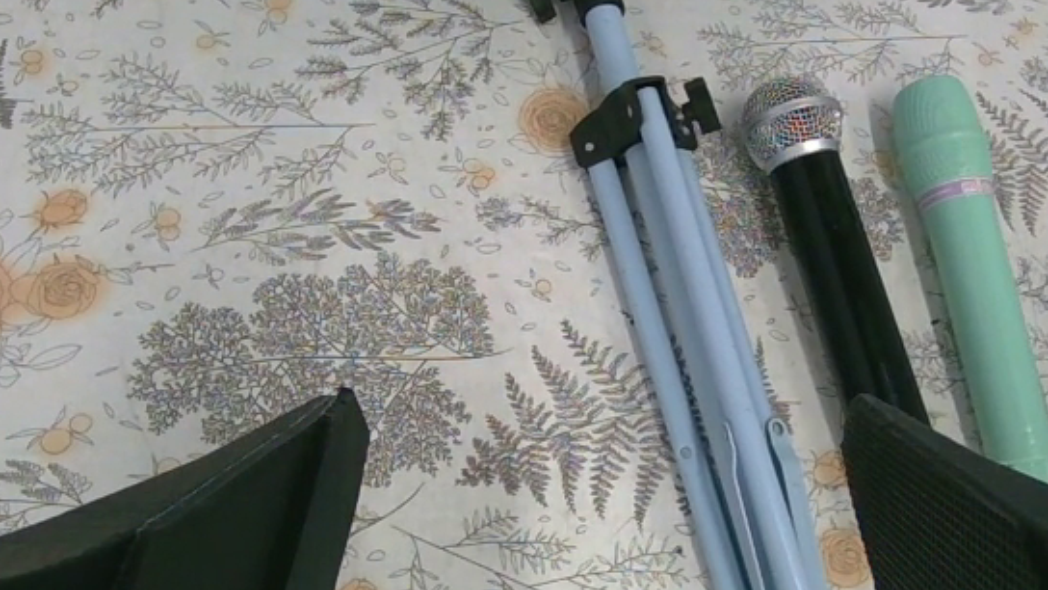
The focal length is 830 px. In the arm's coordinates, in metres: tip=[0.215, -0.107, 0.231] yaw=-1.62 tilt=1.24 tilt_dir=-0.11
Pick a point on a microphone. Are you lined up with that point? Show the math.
Microphone: at (790, 112)
Spot straight below the gripper: (515, 525)
Gap right in the picture ≈ 0.123 m
Gap up in the picture ≈ 0.192 m
Picture right, in the arm's axes = (cos(yaw), sin(yaw)) = (cos(-1.62), sin(-1.62)) = (-0.049, -0.999)
Picture up, in the arm's axes = (-sin(yaw), cos(yaw)) = (0.999, -0.049)
Move = gap right * picture right + gap up * picture up = 0.123 * (-0.049, -0.999) + 0.192 * (0.999, -0.049) = (0.186, -0.132) m
Goal = tip + move = (0.215, -0.107) + (0.186, -0.132) = (0.401, -0.239) m
Distance to move = sqrt(0.186^2 + (-0.132)^2) = 0.228 m
Lined up (within 0.02 m)? 0.228 >= 0.02, so no
